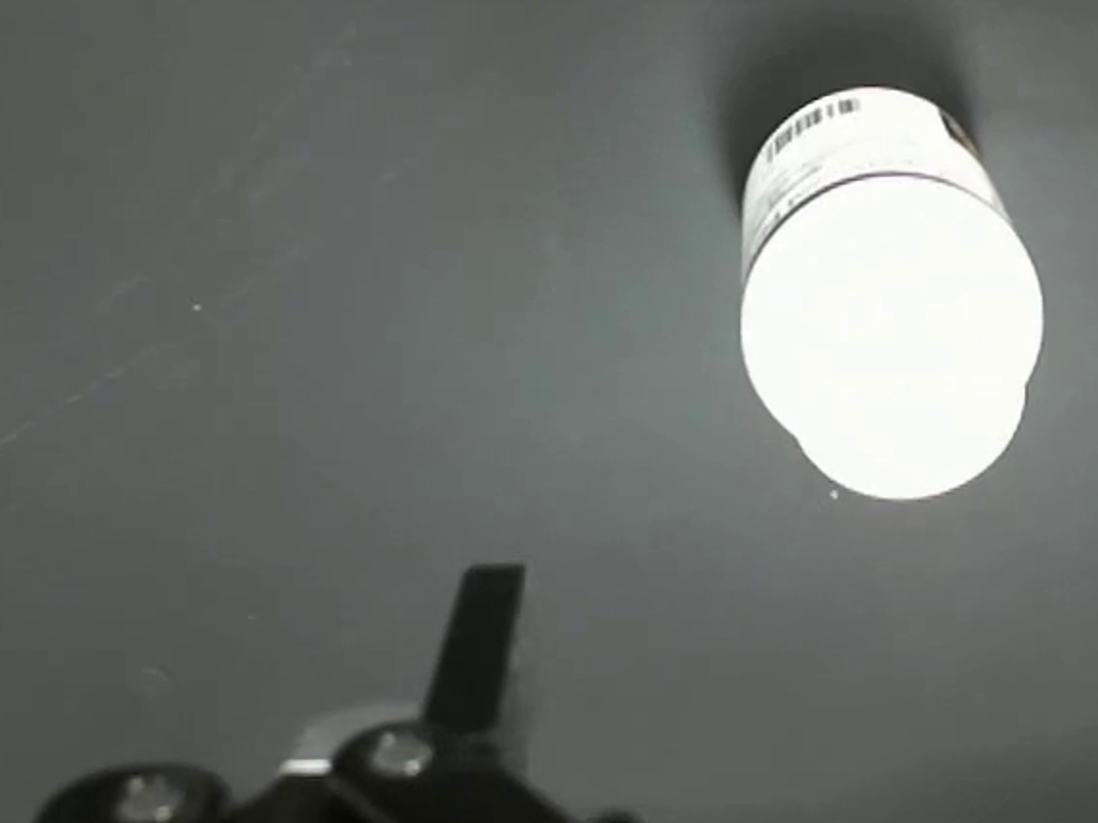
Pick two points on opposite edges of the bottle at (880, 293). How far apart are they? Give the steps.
True size ≈ 5.3 cm
Opposite edges: (743, 293), (1041, 293)
Size in the image = 1041 - 743 = 298 px
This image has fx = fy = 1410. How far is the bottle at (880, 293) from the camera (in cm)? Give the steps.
Depth = focal length × true size / size in the image = 1410 × 5.3 / 298 = 25.1 cm
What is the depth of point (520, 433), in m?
0.360
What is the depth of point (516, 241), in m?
0.334
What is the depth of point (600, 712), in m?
0.406
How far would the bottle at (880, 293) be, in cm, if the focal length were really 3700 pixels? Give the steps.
Depth = focal length × true size / size in the image = 3700 × 5.3 / 298 = 65.8 cm
